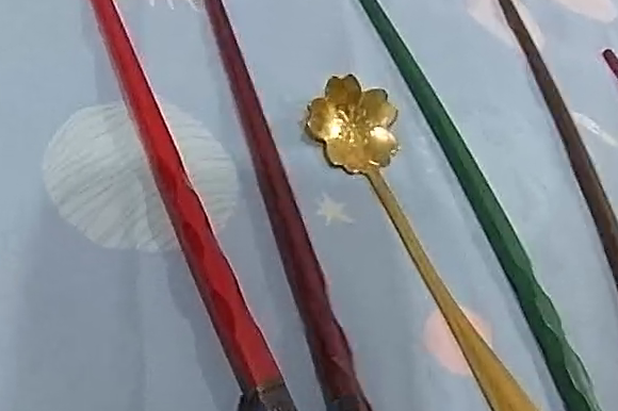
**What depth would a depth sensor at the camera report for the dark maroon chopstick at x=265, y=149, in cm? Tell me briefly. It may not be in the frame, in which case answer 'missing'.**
About 16.7 cm from the camera.

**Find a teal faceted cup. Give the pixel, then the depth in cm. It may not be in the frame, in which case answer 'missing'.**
missing

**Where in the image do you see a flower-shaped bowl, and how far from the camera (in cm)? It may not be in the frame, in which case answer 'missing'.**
x=351, y=112, 17.3 cm

